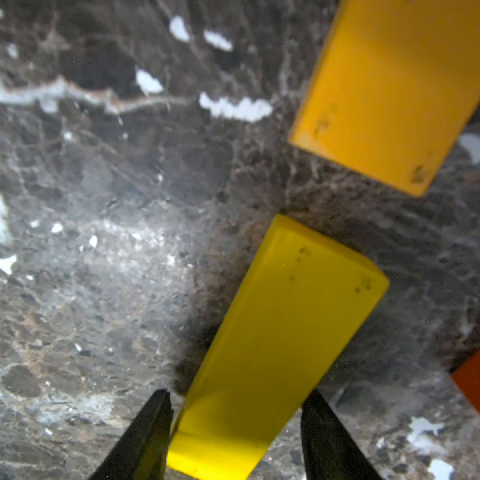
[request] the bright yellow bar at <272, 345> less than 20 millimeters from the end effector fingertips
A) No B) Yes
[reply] A) No
